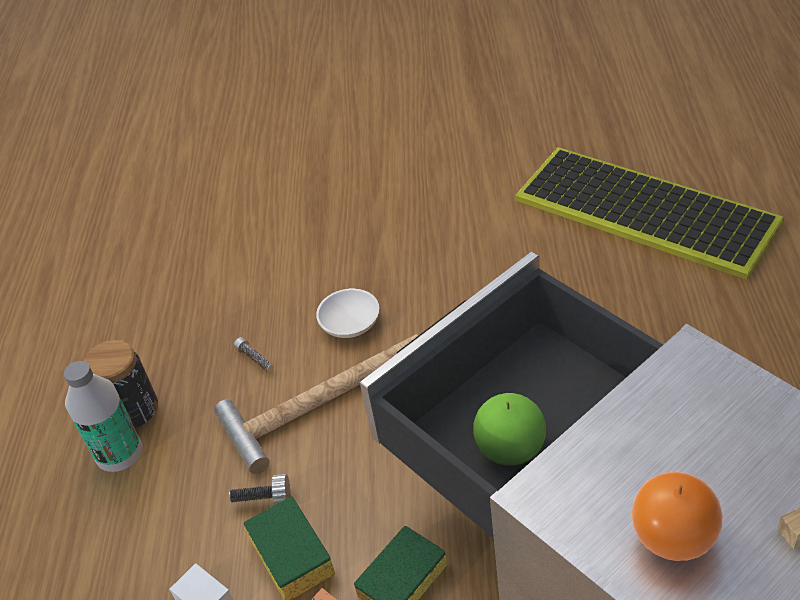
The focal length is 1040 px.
Of the bottle at pixel <101, 418> and the keyboard at pixel <652, 211>, which lies nearer to the camera?
bottle
I'd like to know which is nearer the camera: the sponge at pixel <402, 569> or pixel <656, 473>.
pixel <656, 473>
Which of the two, pixel <569, 435> or pixel <542, 388>, is further from the camera?
pixel <542, 388>
Compute the depth of pixel <419, 144> in camera coordinates. (Unit: cm) Number only.
168.3
distance from pixel <663, 225> to pixel <419, 144> in cm? Number only.
43.2
Depth reading at pixel <567, 397> in cm? Number only.
113.5
Depth estimate for pixel <422, 500>, please. (Unit: cm) Number only.
120.7
